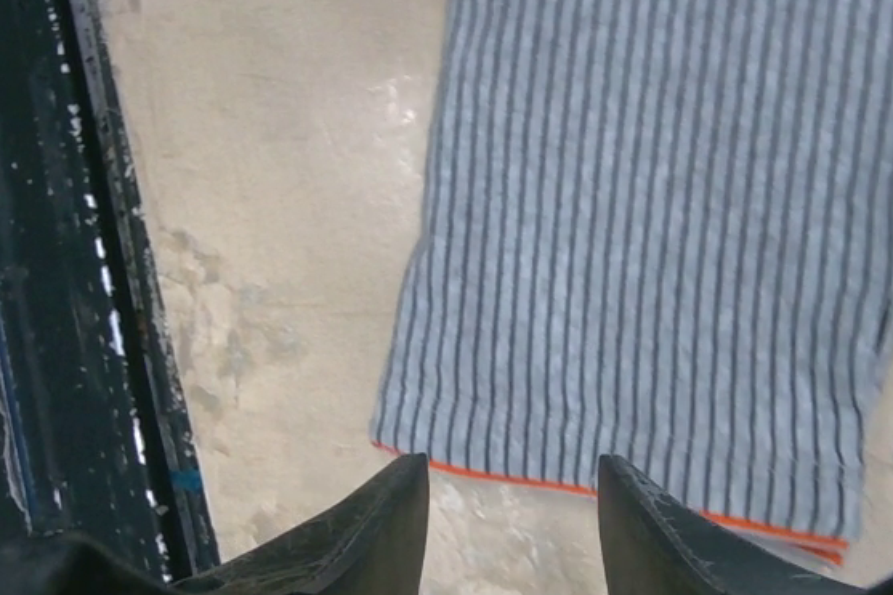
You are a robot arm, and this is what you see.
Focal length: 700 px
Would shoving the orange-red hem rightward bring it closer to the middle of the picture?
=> no
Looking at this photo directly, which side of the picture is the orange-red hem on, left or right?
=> right
